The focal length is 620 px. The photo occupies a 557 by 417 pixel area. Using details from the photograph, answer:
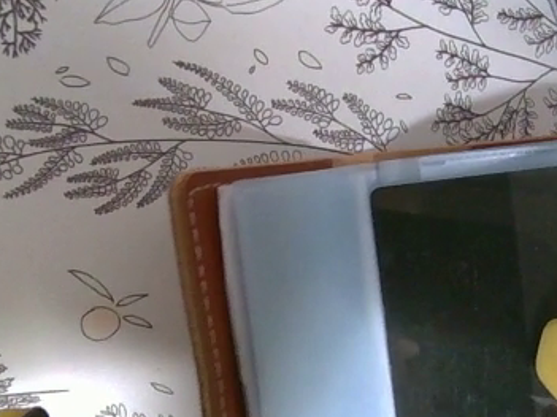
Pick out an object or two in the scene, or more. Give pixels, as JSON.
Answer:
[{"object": "wallet", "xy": [202, 352]}]

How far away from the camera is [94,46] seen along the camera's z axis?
0.138 metres

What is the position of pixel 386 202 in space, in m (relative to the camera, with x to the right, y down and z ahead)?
(0.025, -0.001, 0.145)

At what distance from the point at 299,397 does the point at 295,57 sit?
82mm

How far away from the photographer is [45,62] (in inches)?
5.27

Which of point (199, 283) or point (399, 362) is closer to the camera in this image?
point (199, 283)

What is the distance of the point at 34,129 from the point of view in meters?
0.133

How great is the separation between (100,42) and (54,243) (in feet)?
0.151

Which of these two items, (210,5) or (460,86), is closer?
(210,5)

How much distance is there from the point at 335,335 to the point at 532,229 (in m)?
0.053

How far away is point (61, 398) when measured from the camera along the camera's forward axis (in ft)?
0.448

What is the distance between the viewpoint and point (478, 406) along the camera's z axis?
14.8 cm

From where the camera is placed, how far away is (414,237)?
145 millimetres

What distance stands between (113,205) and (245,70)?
0.045m

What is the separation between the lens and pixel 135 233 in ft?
0.467

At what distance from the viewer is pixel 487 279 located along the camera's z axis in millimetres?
145

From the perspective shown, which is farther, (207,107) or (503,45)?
(503,45)

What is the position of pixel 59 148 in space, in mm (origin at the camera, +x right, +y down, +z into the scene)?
(-48, -13, 135)
